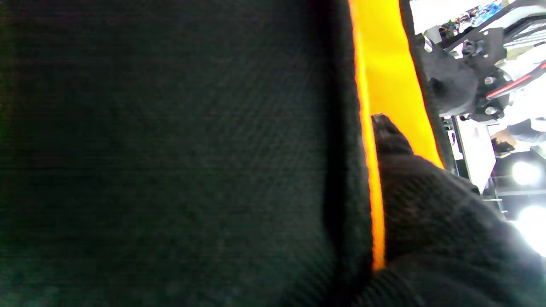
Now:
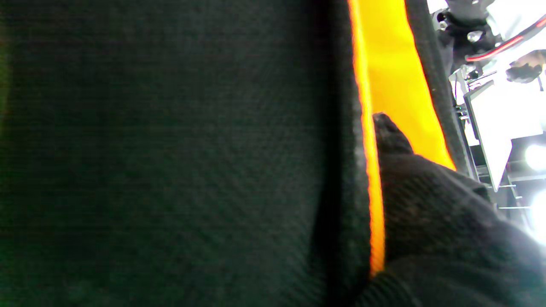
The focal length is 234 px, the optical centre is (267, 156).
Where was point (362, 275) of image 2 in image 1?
on the gripper
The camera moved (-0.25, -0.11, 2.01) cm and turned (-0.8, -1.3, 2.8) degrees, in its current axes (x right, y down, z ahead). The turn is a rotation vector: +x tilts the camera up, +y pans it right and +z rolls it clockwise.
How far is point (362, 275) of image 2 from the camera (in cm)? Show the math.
Same point in image 1: it moves with the camera, so can't triangulate
Depth ≈ 6.9 cm
